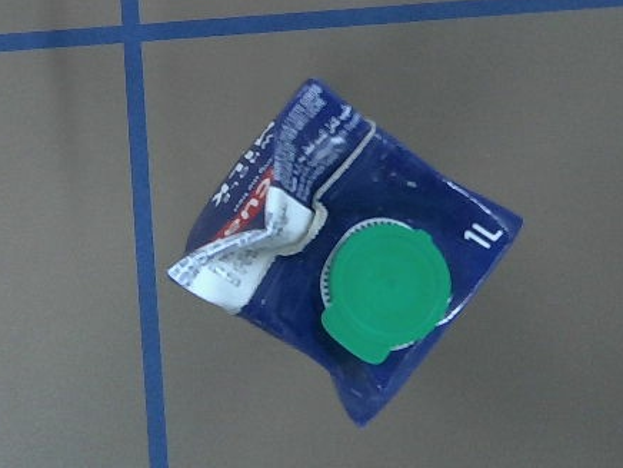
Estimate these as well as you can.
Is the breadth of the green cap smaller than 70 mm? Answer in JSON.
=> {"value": true}
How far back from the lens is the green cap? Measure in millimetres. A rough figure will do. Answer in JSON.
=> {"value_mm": 169}
